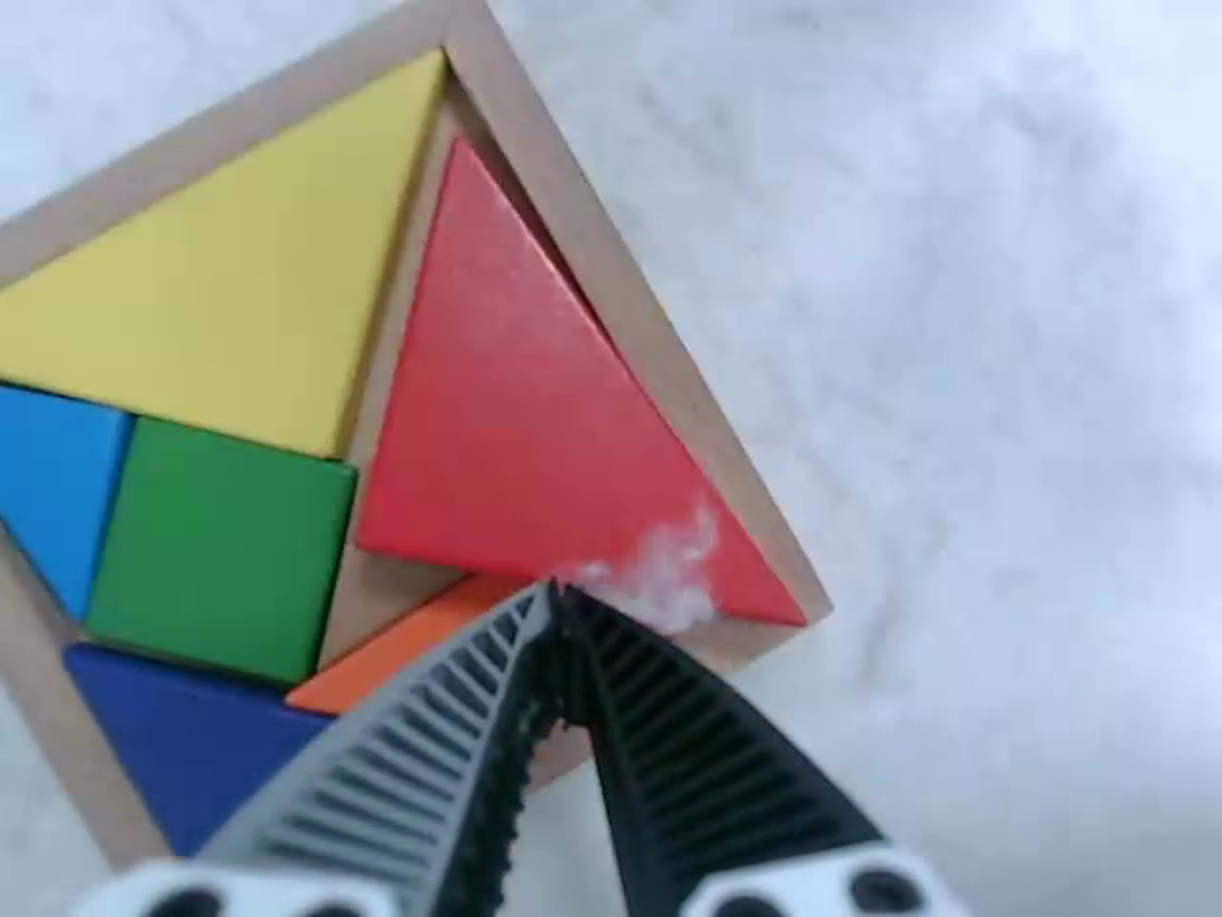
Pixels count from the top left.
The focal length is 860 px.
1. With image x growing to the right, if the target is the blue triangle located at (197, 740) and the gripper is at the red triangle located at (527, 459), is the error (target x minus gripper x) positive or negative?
negative
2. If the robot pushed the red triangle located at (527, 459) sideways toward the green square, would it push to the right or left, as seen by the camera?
left
